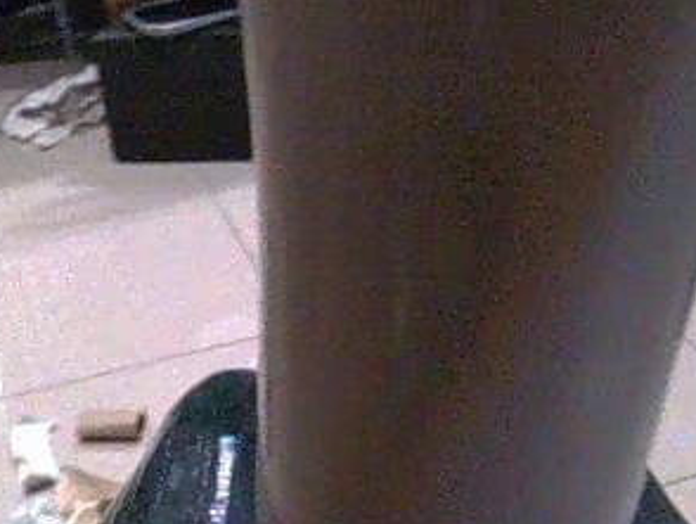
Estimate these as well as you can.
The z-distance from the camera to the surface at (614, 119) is 6.4cm.
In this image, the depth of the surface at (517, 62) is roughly 6.2cm.
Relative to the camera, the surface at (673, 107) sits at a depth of 6.5cm.
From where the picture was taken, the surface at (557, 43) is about 6.1cm away.
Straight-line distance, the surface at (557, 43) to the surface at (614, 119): 0.7cm.
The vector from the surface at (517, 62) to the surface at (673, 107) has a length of 1.1cm.
